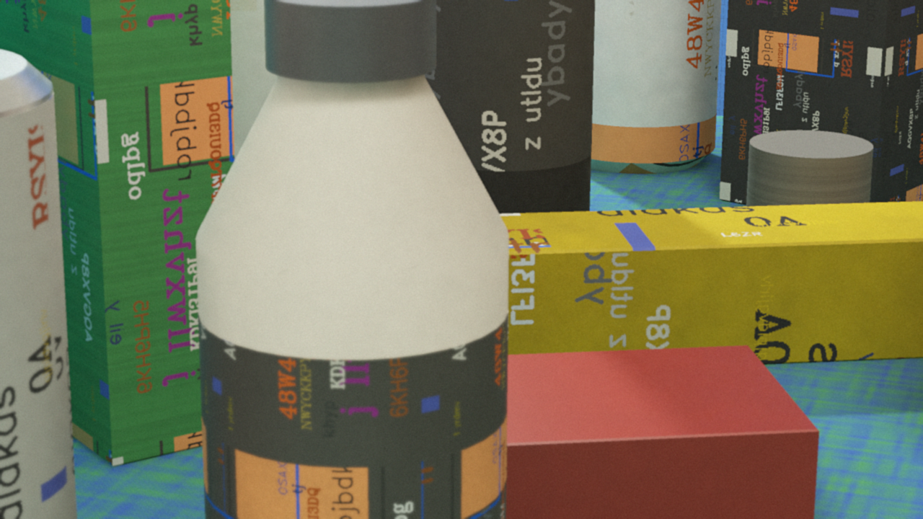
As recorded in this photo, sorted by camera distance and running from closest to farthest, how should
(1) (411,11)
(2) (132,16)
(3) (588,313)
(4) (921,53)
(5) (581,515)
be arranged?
(1) (411,11) → (5) (581,515) → (2) (132,16) → (3) (588,313) → (4) (921,53)

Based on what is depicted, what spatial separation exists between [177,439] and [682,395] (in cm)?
13.6

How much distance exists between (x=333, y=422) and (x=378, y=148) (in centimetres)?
4.7

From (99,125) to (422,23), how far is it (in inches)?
6.54

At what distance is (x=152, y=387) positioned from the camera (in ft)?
1.667

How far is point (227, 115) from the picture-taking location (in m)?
0.502

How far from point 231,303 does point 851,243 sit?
284 mm

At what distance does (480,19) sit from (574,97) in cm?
4.2

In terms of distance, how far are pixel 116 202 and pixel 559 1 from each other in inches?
7.85

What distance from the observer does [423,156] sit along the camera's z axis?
1.111ft

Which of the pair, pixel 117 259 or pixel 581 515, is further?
pixel 117 259

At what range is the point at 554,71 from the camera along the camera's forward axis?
641 mm

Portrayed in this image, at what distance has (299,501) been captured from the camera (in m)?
0.342

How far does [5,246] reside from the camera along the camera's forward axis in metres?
0.316

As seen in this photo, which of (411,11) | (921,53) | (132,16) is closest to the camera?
(411,11)

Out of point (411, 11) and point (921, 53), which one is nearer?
point (411, 11)

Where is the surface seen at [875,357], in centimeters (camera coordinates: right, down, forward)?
(12.3, 2.9, 58.9)

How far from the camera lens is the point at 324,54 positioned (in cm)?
33.2

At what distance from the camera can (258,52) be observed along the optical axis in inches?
22.41

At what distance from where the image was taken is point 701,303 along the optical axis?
57.7cm

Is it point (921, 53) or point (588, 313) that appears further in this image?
point (921, 53)

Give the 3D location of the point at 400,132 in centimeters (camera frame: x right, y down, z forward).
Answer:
(-1.0, -2.2, 33.7)

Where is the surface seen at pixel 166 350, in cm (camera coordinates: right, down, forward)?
(-7.6, 2.3, 50.8)
